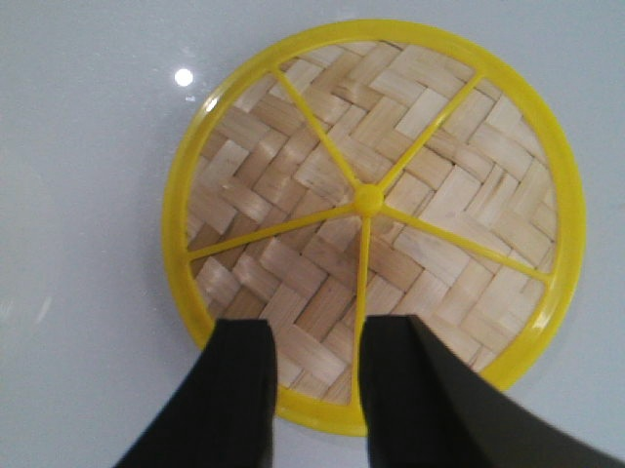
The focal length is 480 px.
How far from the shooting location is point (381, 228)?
23.0 cm

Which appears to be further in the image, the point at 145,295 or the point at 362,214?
the point at 145,295

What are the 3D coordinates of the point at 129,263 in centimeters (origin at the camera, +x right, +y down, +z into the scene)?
(-10.2, 2.3, 27.5)

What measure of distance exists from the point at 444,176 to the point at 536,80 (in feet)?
0.324

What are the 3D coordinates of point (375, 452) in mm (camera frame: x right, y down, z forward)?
(11, 39, 83)

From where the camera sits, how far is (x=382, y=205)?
229 mm

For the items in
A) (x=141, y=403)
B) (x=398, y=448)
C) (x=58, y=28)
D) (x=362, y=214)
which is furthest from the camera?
(x=58, y=28)

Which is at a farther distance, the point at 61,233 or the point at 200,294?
the point at 61,233

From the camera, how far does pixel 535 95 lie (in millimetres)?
258

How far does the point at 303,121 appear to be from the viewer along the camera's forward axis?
0.817ft

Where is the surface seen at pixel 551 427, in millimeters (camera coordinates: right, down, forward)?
(35, 30, 71)

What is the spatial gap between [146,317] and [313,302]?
0.331ft

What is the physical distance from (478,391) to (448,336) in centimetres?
15.9

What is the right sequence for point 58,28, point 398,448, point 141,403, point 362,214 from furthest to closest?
point 58,28 > point 141,403 > point 362,214 > point 398,448

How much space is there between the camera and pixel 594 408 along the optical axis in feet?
0.820

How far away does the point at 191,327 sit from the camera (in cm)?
24.8

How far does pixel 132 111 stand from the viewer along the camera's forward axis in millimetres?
291

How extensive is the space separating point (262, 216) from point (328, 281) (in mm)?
47

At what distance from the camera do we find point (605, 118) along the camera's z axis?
275 millimetres

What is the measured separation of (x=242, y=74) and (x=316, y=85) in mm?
44

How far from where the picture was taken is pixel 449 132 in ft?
0.798

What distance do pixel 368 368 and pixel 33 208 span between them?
25.7 centimetres
